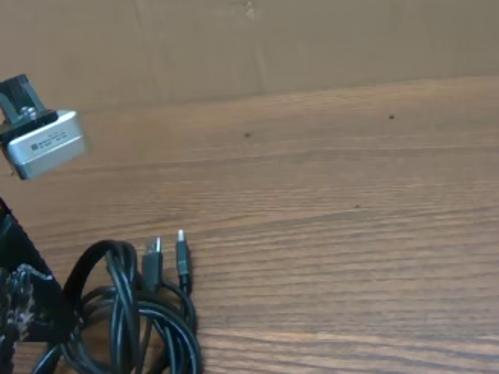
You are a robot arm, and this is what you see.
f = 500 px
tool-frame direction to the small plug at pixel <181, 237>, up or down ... down
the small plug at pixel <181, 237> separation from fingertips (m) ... 0.307
